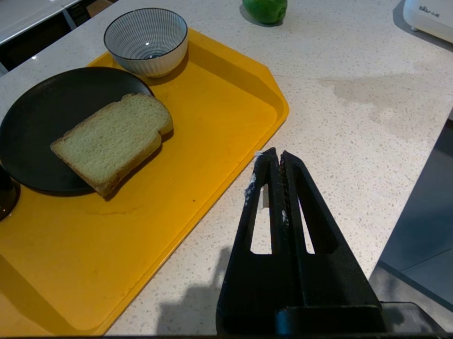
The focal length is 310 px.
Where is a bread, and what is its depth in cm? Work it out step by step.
Location: (104, 147)
Endpoints: (76, 172), (155, 98)
Apparent span = √((155 - 76)² + (172 - 98)²) = 108 px
Physical span ≈ 13.2 cm
Depth = focal length × physical span / apparent span = 310 × 13.2 / 108 = 37.9 cm
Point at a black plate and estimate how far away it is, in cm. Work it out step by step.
Location: (71, 95)
Endpoints: (27, 186), (103, 67)
Apparent span = √((103 - 27)² + (186 - 67)²) = 141 px
Physical span ≈ 19.3 cm
Depth = focal length × physical span / apparent span = 310 × 19.3 / 141 = 42.4 cm
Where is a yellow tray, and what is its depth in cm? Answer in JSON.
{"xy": [52, 271], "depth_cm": 33.0}
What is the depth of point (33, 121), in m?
0.414
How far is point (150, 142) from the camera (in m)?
0.370
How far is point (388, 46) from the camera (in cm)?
51.9
